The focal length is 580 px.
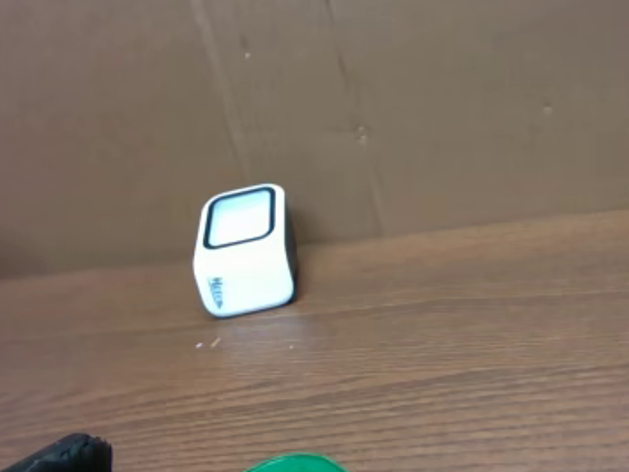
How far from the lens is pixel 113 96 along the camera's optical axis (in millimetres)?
692

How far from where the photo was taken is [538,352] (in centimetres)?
38.9

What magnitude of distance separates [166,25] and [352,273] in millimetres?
325

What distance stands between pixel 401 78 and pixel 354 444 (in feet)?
1.202

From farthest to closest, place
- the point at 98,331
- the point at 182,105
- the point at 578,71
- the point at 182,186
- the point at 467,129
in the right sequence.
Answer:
the point at 182,186, the point at 182,105, the point at 98,331, the point at 467,129, the point at 578,71

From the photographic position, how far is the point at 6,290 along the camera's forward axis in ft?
2.662

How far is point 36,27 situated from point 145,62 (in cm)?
13.3

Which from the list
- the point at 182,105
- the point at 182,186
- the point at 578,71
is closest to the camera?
the point at 578,71

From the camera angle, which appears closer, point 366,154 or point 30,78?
point 366,154

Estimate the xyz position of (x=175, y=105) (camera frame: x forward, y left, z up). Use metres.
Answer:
(0.672, 0.152, 0.146)

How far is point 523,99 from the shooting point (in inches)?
21.38

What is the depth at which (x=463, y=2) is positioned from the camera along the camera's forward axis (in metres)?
0.525

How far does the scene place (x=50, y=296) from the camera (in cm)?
75.3

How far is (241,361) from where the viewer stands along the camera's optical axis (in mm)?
488

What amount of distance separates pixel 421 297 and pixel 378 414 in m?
0.150

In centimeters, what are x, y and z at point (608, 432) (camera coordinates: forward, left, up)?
(30.7, -16.9, -11.3)

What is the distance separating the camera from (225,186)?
0.699 m

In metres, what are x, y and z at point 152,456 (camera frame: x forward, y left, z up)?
(0.406, 0.110, -0.152)

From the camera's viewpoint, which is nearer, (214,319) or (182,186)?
(214,319)

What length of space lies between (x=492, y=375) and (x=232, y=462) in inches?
7.19

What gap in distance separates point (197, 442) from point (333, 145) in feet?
1.134

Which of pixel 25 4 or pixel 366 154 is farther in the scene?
pixel 25 4

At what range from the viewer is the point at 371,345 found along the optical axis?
1.498ft
